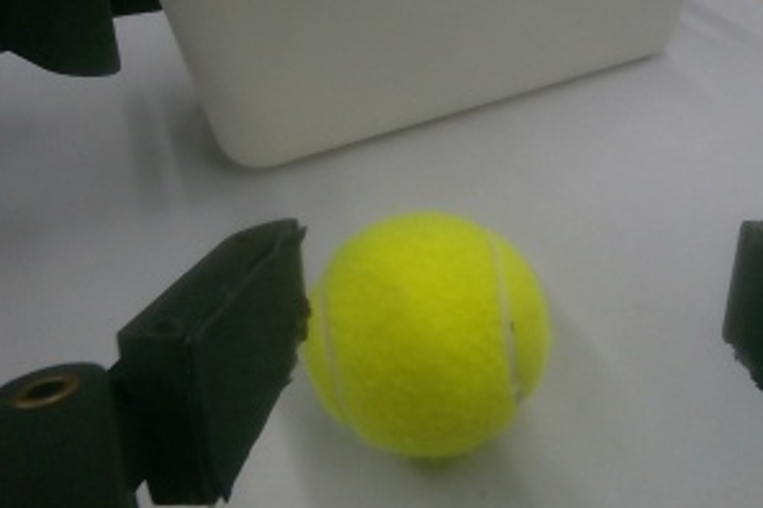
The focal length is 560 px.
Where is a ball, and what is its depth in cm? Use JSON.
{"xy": [427, 332], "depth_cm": 12.7}
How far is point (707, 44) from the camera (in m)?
0.357
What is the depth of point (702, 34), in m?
0.366
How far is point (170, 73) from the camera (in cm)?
30.6
